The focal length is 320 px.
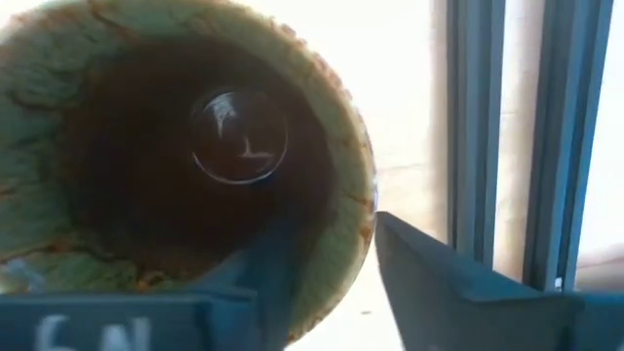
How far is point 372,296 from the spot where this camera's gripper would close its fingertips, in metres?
0.132

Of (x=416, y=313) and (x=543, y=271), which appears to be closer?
(x=416, y=313)

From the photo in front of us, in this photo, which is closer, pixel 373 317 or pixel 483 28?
pixel 483 28

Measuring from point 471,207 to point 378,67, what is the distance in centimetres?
9.9

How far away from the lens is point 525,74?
0.175 meters

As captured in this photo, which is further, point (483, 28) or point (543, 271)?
point (543, 271)

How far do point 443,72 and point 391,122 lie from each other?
4.1 centimetres

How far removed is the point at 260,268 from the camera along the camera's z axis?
0.065 meters

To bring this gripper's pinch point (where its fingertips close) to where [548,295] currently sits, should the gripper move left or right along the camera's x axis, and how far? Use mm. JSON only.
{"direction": "right", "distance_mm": 18}

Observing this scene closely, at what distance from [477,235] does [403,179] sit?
0.055 meters

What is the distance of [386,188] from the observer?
0.658ft

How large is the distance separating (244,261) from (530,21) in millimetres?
196

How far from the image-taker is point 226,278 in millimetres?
61

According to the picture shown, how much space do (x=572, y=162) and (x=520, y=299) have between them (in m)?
0.190

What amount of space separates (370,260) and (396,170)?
6.4 centimetres

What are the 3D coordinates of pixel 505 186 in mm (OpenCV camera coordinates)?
(117, 6, 190)

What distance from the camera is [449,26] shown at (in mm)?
175

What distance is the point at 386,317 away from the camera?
0.224 metres

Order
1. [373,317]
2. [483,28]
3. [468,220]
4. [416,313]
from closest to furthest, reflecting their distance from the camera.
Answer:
[416,313] → [483,28] → [468,220] → [373,317]

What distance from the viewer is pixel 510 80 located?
17.6cm

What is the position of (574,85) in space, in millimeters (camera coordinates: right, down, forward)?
(140, -49, 167)

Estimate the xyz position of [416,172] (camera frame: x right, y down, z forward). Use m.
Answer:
(0.065, -0.003, 0.199)

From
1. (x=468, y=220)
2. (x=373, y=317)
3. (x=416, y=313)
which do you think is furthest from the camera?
(x=373, y=317)

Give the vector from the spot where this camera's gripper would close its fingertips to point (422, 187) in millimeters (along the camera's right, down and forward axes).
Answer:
(59, -11, 92)

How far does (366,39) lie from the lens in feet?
0.582

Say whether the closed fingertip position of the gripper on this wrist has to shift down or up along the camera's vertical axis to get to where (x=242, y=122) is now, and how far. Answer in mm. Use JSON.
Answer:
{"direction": "up", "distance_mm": 47}

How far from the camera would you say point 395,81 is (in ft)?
0.604
